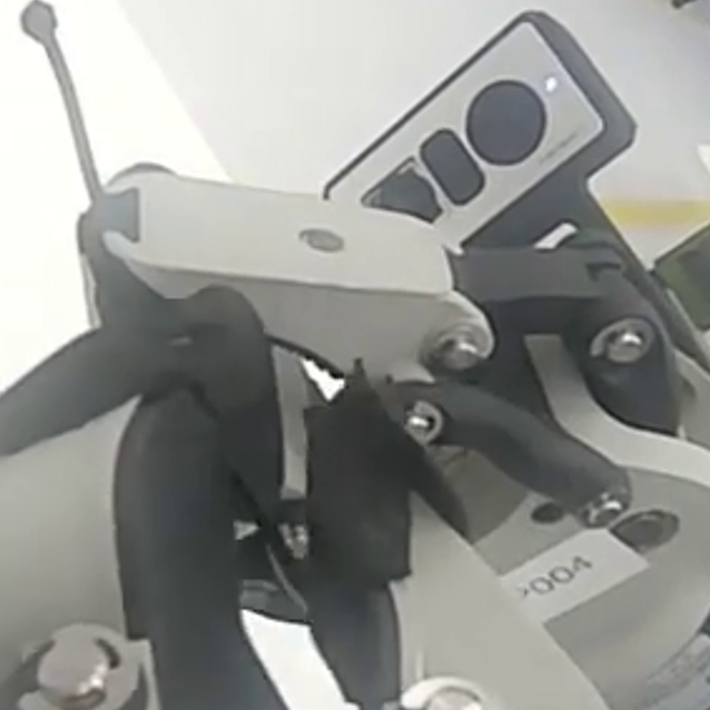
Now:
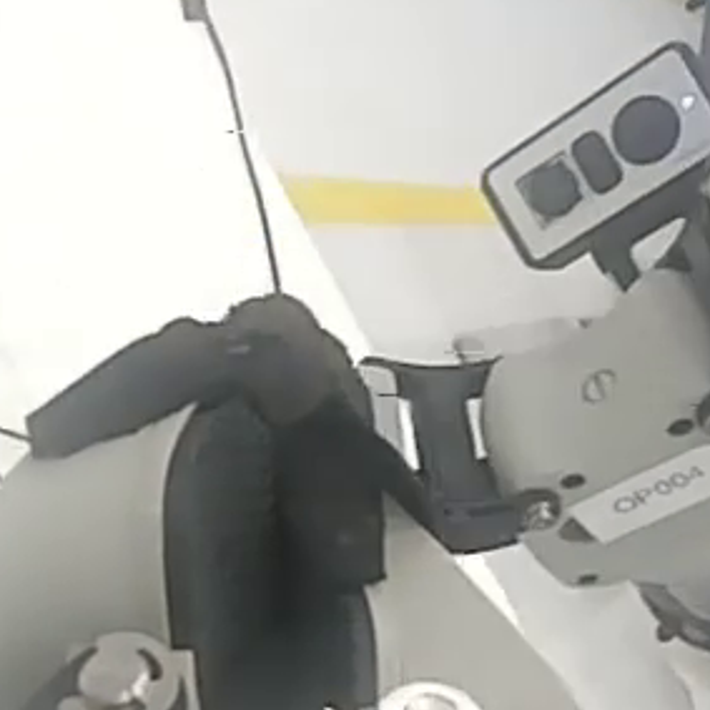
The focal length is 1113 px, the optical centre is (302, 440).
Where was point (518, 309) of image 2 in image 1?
hidden
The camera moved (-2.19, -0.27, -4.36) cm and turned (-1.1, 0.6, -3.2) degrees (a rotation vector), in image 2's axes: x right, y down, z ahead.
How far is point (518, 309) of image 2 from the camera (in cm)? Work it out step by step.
Same point in image 1: hidden, so can't triangulate
Depth by eye: about 262.9 cm
